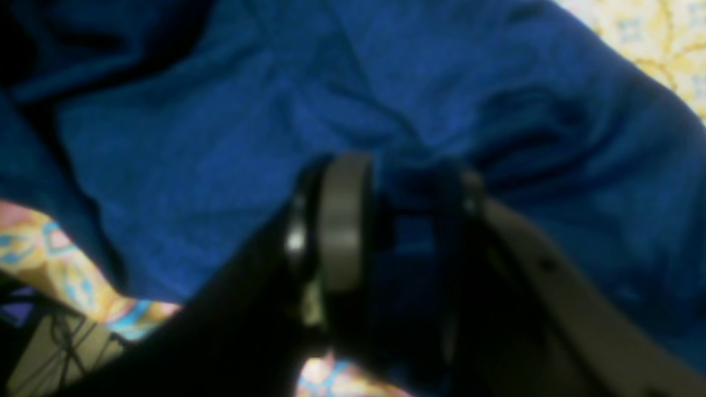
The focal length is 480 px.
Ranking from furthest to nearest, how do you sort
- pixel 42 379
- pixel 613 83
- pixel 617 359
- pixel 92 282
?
pixel 42 379 > pixel 92 282 > pixel 613 83 > pixel 617 359

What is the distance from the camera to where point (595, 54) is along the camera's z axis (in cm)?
17.1

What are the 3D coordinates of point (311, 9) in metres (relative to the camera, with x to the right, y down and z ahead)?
(-0.014, -0.068, 0.179)

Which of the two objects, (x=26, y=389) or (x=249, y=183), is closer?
(x=249, y=183)

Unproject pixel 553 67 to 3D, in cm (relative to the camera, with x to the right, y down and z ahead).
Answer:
(7.2, -4.6, 16.7)

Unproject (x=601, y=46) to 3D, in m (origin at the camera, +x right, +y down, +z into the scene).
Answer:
(0.094, -0.058, 0.176)

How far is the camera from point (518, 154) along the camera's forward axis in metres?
0.169

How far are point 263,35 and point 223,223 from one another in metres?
0.067

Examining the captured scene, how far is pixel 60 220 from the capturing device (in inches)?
7.03

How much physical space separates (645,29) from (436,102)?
0.095 meters

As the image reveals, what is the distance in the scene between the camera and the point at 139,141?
0.580 ft

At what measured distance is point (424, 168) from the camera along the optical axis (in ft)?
0.562

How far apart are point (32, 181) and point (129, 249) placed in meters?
0.039

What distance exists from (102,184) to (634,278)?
0.633ft

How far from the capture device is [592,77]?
0.164 meters

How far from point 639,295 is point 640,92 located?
7.4 cm

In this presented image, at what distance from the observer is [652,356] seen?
0.058 m

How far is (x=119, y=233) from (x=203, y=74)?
2.48 inches

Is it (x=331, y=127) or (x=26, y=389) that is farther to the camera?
(x=26, y=389)

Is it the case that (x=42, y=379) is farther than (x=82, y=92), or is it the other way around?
(x=42, y=379)

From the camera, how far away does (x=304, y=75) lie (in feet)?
0.568

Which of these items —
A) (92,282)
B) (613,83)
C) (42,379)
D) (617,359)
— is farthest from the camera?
(42,379)

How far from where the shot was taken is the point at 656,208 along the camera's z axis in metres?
0.164
